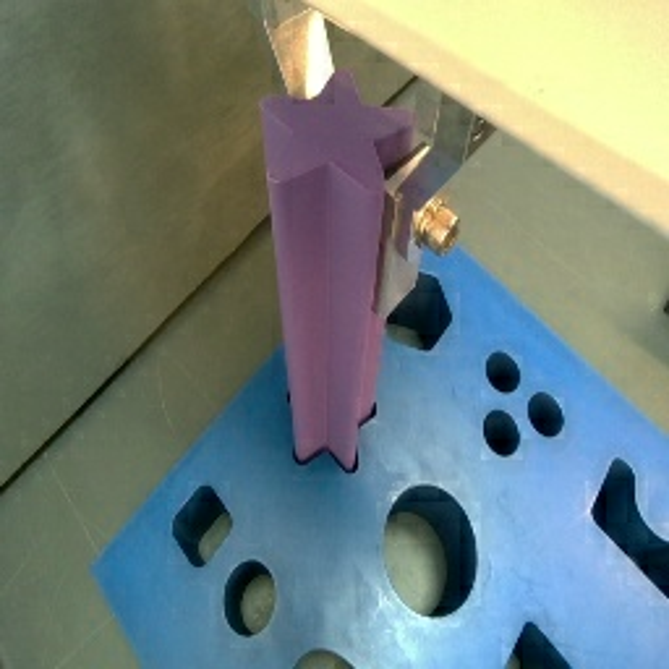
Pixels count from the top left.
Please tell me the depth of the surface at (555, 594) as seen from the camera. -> 0.180 m.
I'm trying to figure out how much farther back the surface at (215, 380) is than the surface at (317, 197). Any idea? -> 0.160 m.
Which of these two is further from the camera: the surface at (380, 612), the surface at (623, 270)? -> The surface at (623, 270).
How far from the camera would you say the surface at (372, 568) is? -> 0.184 m.
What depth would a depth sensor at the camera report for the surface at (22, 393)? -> 0.233 m.
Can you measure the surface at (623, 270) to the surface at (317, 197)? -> 0.308 m.
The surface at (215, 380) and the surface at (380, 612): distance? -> 0.150 m.
